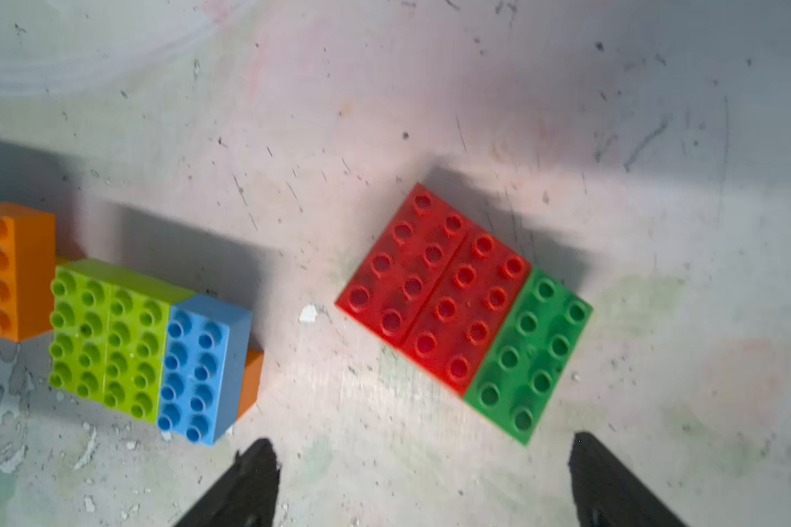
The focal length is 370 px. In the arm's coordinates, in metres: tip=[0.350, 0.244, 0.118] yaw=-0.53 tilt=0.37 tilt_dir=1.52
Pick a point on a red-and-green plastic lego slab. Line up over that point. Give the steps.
Red-and-green plastic lego slab: at (464, 310)
Where the gripper would land: (442, 347)
Error right in the picture: about 0.008 m
Error up in the picture: about 0.012 m
Picture right, in the arm's axes = (cos(yaw), sin(yaw)) = (cos(-0.53), sin(-0.53)) = (0.863, -0.506)
Picture up, in the arm's axes = (-sin(yaw), cos(yaw)) = (0.506, 0.863)
Move = error right * picture right + error up * picture up = 0.008 * (0.863, -0.506) + 0.012 * (0.506, 0.863) = (0.013, 0.006) m
Target = tip + move = (0.350, 0.244) + (0.013, 0.006) = (0.363, 0.250) m
Length of the move = sqrt(0.013^2 + 0.006^2) = 0.014 m
Already lined up (within 0.02 m)? 0.014 < 0.02, so yes
